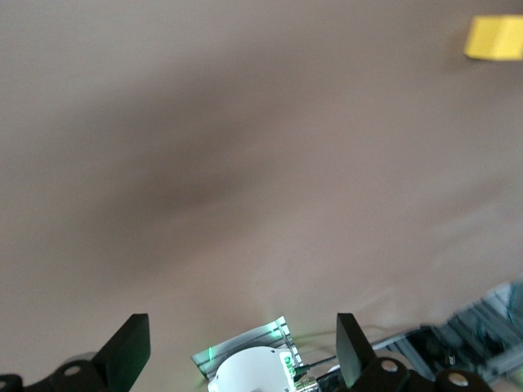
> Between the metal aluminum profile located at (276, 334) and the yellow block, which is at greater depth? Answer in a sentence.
Between the metal aluminum profile located at (276, 334) and the yellow block, the more distant from the lens is the metal aluminum profile.
